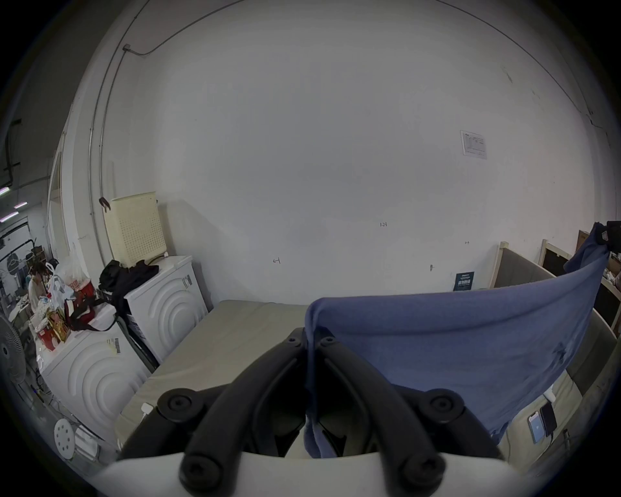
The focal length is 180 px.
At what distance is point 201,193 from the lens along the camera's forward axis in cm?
109.1

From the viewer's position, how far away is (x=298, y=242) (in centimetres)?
109.6

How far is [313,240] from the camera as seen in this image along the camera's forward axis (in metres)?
1.08

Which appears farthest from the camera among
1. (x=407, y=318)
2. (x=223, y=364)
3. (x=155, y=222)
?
(x=155, y=222)

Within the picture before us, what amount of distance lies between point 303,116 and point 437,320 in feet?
3.62

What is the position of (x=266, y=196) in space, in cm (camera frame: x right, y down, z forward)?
(-26.3, -31.2, 104.0)

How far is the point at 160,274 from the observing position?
2.682 ft

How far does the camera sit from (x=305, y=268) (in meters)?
1.14

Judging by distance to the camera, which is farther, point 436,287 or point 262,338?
point 436,287

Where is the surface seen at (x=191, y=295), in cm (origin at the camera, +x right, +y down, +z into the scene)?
(-82.0, 31.9, 107.5)

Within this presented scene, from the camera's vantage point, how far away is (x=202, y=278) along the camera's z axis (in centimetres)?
130.6

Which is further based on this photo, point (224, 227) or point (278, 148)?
point (224, 227)

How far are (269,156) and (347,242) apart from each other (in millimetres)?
681

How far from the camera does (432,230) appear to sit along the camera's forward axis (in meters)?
0.95

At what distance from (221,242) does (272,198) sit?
19.33 inches

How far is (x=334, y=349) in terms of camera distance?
83 mm

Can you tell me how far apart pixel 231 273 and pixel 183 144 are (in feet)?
3.44

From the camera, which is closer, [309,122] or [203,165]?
[309,122]

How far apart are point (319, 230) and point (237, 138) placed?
2.542 feet

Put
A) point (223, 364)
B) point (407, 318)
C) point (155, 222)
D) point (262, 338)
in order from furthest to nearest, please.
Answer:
point (155, 222) > point (262, 338) > point (223, 364) > point (407, 318)

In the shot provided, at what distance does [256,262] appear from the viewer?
3.879 ft

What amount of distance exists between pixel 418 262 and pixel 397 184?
1.635ft

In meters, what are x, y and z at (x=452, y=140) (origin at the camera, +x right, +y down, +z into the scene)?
(0.844, -0.649, 0.758)
